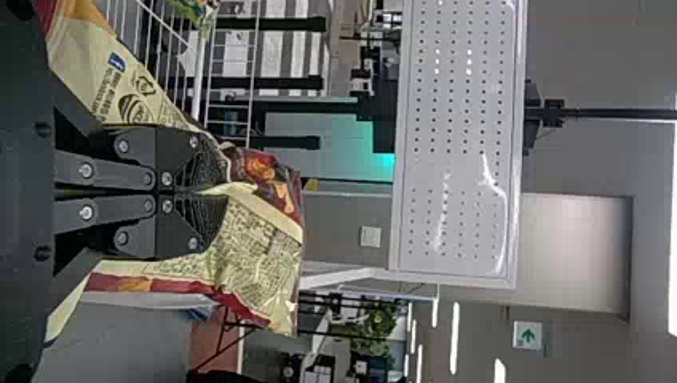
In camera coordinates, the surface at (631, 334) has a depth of 1970 millimetres.
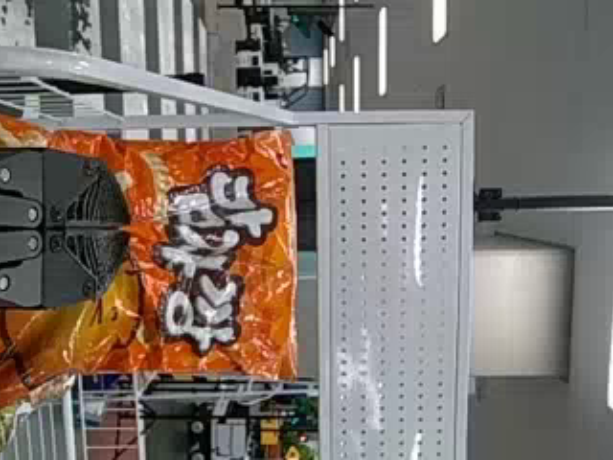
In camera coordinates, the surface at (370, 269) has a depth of 547 millimetres.
